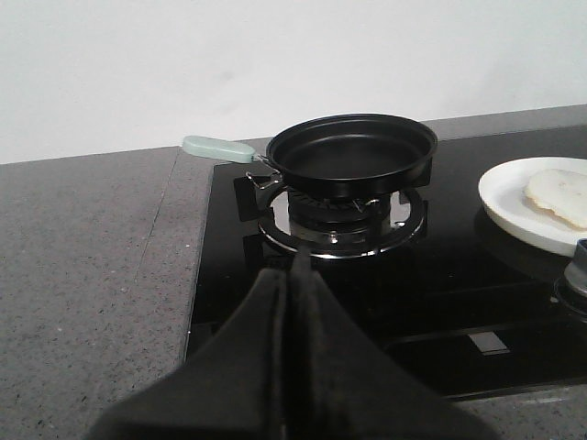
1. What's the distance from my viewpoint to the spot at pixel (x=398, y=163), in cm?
46.2 cm.
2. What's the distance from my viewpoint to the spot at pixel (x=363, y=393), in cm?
6.4 cm.
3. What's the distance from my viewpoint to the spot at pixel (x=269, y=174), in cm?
46.0 cm.
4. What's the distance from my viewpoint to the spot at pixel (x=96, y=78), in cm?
66.7 cm.
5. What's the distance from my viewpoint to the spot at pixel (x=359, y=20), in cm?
66.5 cm.
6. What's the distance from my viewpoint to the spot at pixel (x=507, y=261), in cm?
40.0 cm.
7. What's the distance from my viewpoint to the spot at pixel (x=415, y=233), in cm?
44.8 cm.
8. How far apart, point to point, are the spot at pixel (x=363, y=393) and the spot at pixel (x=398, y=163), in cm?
41.5 cm.
